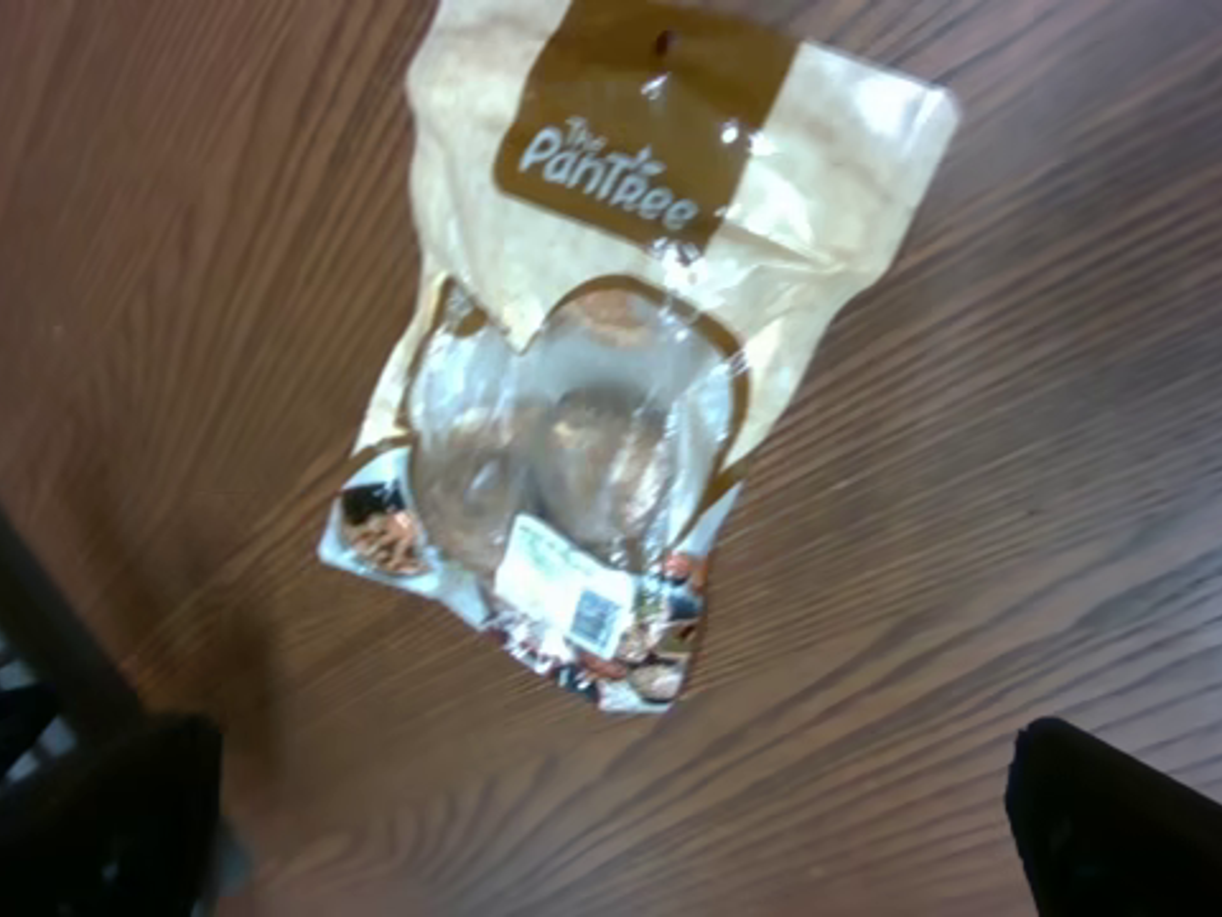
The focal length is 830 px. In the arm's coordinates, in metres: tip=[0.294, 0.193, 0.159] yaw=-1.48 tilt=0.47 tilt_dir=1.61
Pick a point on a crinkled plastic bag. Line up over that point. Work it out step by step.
Crinkled plastic bag: pixel (673, 164)
Going straight down, the gripper lands at: (894, 370)
Gap right in the picture ~ -0.061 m
Gap up in the picture ~ 0.054 m
Picture right, in the arm's axes = (cos(yaw), sin(yaw)) = (cos(-1.48), sin(-1.48)) = (0.091, -0.996)
Picture up, in the arm's axes = (-sin(yaw), cos(yaw)) = (0.996, 0.091)
Move = gap right * picture right + gap up * picture up = -0.061 * (0.091, -0.996) + 0.054 * (0.996, 0.091) = (0.048, 0.066) m
Goal = tip + move = (0.294, 0.193) + (0.048, 0.066) = (0.342, 0.259) m
Distance to move = sqrt(0.048**2 + 0.066**2) = 0.082 m
Lined up before the move (within 0.02 m)? 0.082 >= 0.02, so no
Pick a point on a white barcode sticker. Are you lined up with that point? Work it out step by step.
White barcode sticker: pixel (561, 587)
Going straight down, the gripper lands at: (894, 370)
Gap right in the picture ~ -0.095 m
Gap up in the picture ~ -0.084 m
Picture right, in the arm's axes = (cos(yaw), sin(yaw)) = (cos(-1.48), sin(-1.48)) = (0.091, -0.996)
Picture up, in the arm's axes = (-sin(yaw), cos(yaw)) = (0.996, 0.091)
Move = gap right * picture right + gap up * picture up = -0.095 * (0.091, -0.996) + (-0.084) * (0.996, 0.091) = (-0.092, 0.087) m
Goal = tip + move = (0.294, 0.193) + (-0.092, 0.087) = (0.202, 0.280) m
Distance to move = sqrt((-0.092)**2 + 0.087**2) = 0.127 m
Lined up (within 0.02 m)? 0.127 >= 0.02, so no
